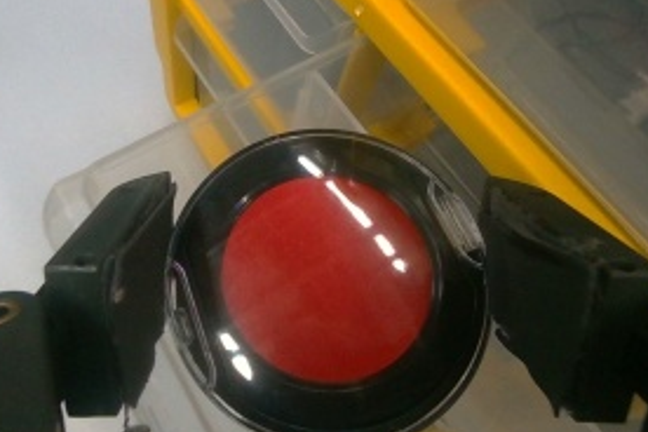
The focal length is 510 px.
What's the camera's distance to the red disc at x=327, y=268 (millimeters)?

approximately 82 millimeters

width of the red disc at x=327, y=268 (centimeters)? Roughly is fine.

approximately 3 centimeters

